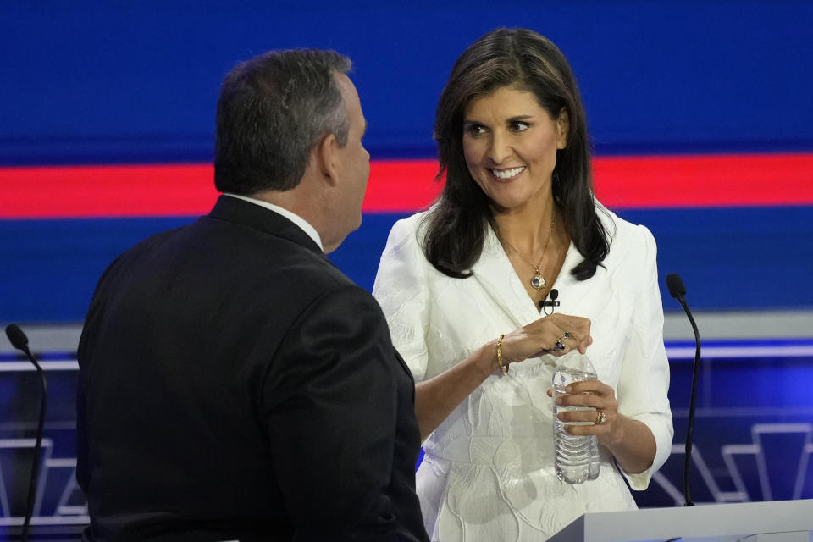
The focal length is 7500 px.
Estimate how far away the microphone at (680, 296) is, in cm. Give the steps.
Edge pixels: (674, 272), (693, 506)
Physical span parallel to the image plane: about 34.7 cm
Apparent span = sqrt((693 - 674)^2 + (506 - 272)^2) = 235 px
Distance = focal length * physical span / apparent span = 7500 * 34.7 / 235 = 1107.4 cm
